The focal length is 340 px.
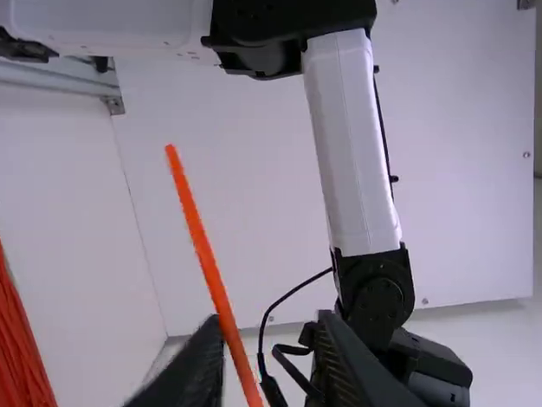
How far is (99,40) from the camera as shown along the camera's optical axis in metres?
0.288

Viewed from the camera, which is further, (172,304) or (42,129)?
(172,304)

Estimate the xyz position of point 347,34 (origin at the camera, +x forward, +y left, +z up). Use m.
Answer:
(0.256, -0.058, 0.128)

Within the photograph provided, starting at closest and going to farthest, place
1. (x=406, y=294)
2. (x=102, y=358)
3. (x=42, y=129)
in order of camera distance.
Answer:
1. (x=406, y=294)
2. (x=42, y=129)
3. (x=102, y=358)

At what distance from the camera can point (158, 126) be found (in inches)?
32.10

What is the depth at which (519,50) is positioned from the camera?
74.1 centimetres

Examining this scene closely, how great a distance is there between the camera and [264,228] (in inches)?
33.97

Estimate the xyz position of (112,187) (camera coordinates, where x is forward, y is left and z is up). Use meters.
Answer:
(0.779, 0.366, 0.037)

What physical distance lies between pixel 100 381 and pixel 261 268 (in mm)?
428

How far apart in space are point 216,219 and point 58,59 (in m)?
0.463

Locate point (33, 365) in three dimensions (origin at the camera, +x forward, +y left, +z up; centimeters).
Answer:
(48.7, 34.6, -23.5)

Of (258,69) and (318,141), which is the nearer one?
(318,141)

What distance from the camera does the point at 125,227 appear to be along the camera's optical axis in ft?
2.676

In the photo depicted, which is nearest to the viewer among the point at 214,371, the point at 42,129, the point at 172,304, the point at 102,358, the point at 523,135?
the point at 214,371

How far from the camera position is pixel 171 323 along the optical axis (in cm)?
94.2

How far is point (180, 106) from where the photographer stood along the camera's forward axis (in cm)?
80.2

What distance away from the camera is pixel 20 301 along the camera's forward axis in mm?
479

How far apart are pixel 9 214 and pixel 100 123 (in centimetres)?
33.6

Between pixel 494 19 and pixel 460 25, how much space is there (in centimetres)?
7.3

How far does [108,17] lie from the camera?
28.0cm

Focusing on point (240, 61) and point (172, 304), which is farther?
point (172, 304)

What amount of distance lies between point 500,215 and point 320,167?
75.6cm

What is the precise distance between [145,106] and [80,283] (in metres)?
0.424
